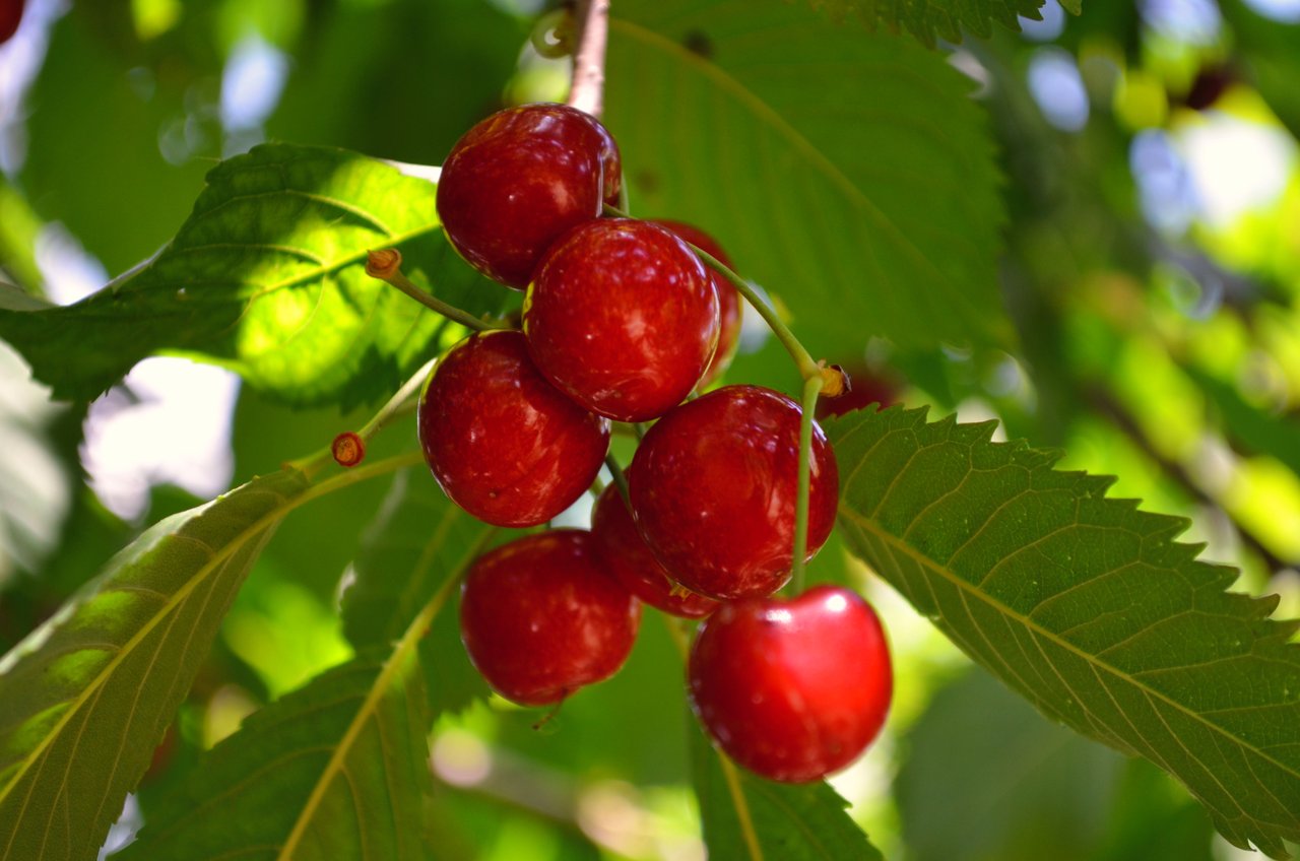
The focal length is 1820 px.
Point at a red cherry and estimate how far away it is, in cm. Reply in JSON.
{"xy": [729, 491], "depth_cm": 19.1}
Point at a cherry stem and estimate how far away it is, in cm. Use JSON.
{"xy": [803, 479], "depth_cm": 18.5}
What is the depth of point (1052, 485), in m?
0.209
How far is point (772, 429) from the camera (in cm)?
19.5
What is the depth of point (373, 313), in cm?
23.9
